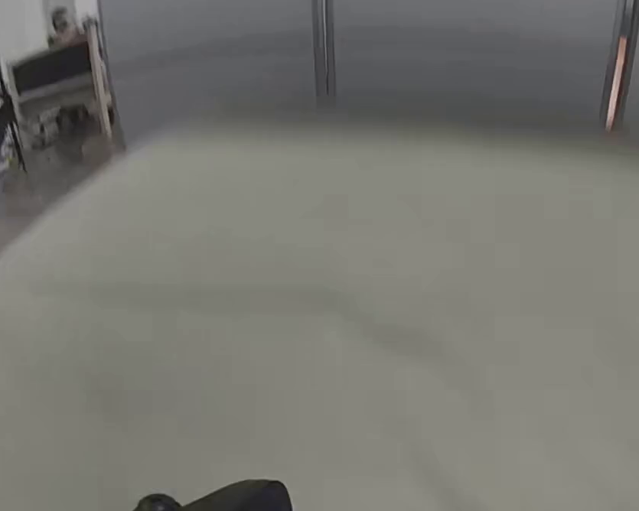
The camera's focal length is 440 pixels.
In camera coordinates, the spot at pixel (239, 20) has a depth of 1455mm.
Looking at the spot at pixel (175, 242) and the spot at pixel (574, 230), the camera sits closer to the spot at pixel (574, 230).
The vector from the spot at pixel (175, 242) to the spot at pixel (471, 319) has a length of 403mm.
Straight-line distance, the spot at pixel (239, 20) to the spot at pixel (177, 291): 1305mm.
